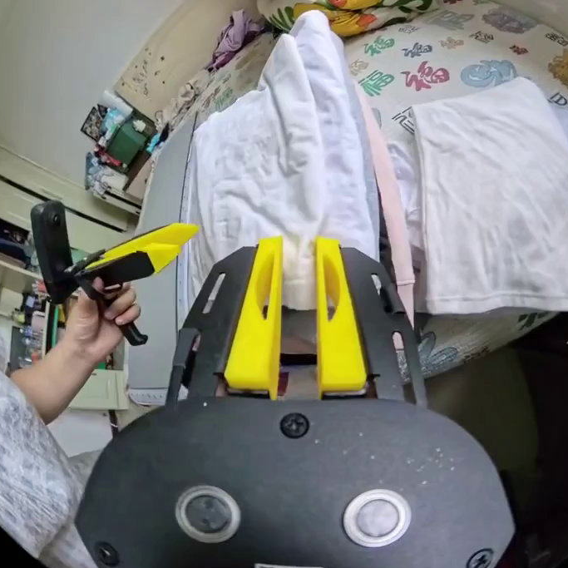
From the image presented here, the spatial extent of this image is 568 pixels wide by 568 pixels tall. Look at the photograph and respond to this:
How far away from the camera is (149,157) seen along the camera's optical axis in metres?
1.75

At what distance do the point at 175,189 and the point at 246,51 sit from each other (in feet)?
3.81

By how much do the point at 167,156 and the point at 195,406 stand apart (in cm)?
168.4

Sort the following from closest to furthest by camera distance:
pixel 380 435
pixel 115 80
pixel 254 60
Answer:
pixel 380 435, pixel 254 60, pixel 115 80

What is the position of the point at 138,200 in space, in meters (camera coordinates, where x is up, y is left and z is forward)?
(0.867, 1.640, 2.230)

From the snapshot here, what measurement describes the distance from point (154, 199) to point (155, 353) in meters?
0.90

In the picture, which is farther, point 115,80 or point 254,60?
point 115,80

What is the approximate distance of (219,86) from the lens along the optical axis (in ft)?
3.79

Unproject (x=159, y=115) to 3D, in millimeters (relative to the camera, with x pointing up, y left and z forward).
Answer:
(1430, 1149, 1567)

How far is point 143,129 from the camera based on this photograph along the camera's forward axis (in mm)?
1764

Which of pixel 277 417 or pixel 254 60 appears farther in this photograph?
pixel 254 60

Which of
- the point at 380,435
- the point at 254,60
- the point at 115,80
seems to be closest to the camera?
the point at 380,435

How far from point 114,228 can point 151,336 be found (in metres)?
2.81

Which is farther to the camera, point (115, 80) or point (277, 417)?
point (115, 80)

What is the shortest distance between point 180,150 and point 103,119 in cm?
152.6

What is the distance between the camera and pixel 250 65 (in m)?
0.96

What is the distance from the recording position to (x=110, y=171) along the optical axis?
6.311ft

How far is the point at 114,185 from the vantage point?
197.3 cm

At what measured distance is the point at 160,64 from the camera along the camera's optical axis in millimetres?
1350

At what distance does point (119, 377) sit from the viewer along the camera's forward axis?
2.18m

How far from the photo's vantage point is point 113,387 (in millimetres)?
2096

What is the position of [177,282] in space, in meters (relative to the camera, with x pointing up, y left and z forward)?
(-0.002, 0.366, 0.770)

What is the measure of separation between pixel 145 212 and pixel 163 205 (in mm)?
291
